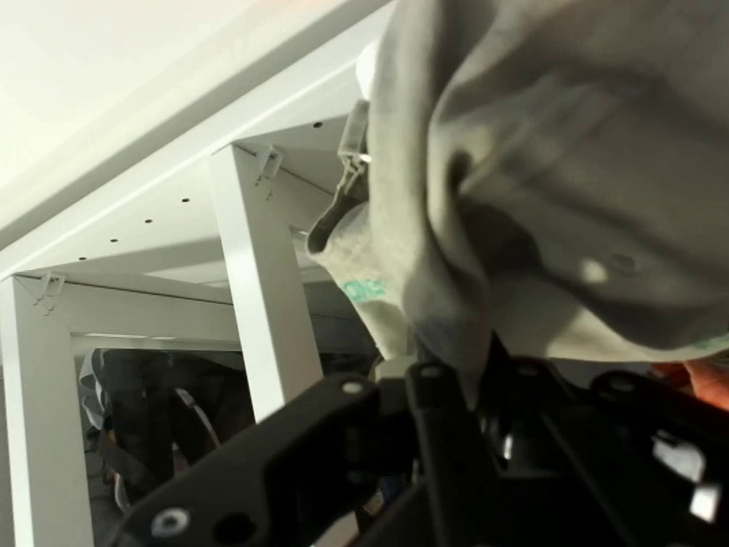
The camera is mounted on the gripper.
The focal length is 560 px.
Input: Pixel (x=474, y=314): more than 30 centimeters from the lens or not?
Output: no
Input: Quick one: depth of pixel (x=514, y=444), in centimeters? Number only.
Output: 11.6
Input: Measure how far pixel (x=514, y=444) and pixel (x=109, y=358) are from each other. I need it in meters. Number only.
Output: 0.399
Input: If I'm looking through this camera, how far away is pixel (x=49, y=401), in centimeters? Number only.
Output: 34.6
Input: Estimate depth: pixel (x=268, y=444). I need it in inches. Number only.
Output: 3.9
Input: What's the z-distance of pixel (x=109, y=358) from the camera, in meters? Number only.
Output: 0.438
